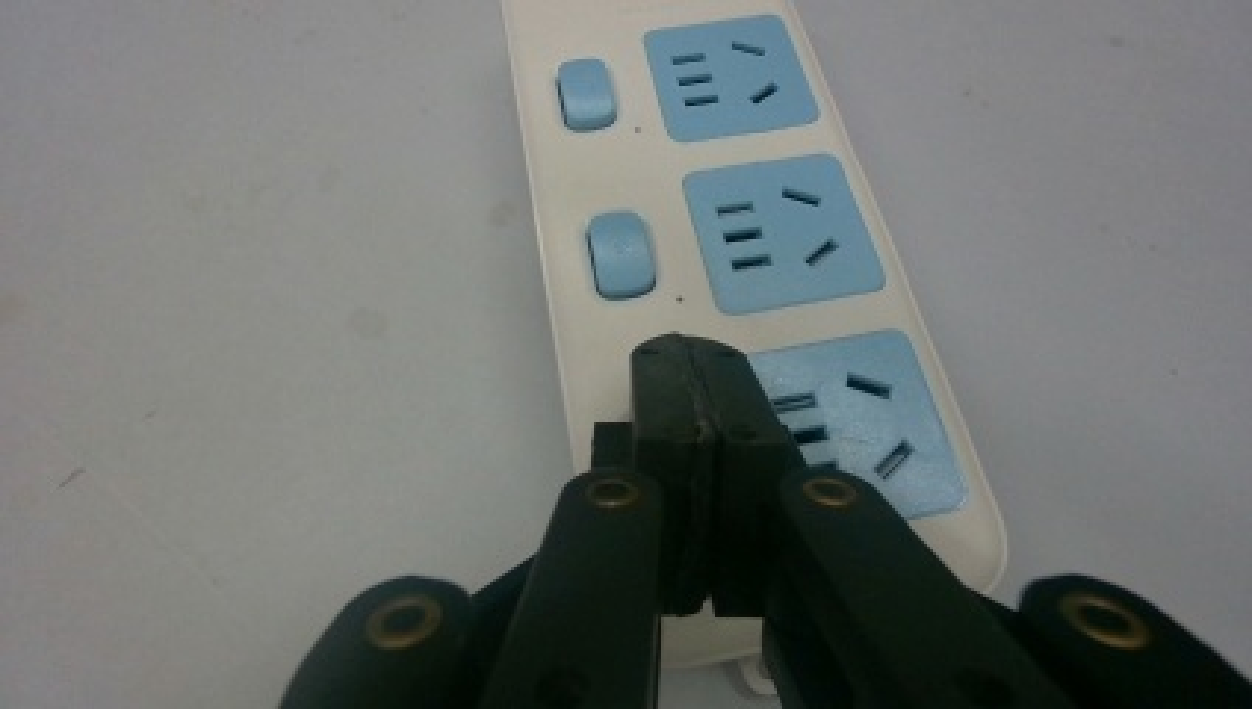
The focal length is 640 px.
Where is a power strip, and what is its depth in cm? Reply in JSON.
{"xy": [769, 223], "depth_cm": 12.9}
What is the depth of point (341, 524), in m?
0.14
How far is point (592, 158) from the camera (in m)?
0.14
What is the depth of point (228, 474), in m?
0.14
